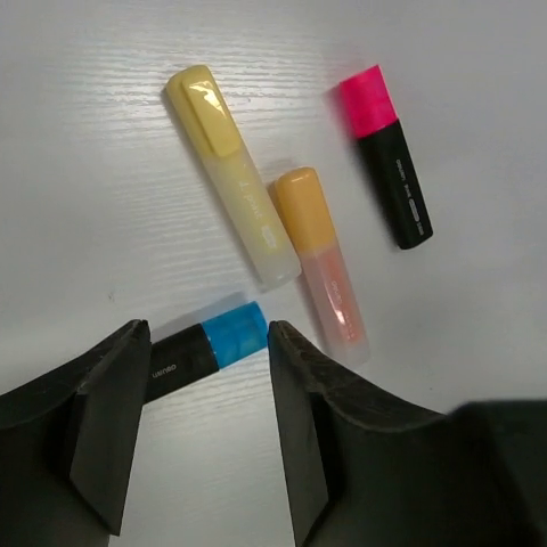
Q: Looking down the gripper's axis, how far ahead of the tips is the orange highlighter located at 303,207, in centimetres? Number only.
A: 9.3
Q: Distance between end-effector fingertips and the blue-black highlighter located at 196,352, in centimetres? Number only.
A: 7.5
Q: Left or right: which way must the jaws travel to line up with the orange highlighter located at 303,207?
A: right
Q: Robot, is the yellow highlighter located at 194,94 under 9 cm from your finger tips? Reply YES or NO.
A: NO
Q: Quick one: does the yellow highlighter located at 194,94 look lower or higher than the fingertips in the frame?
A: higher
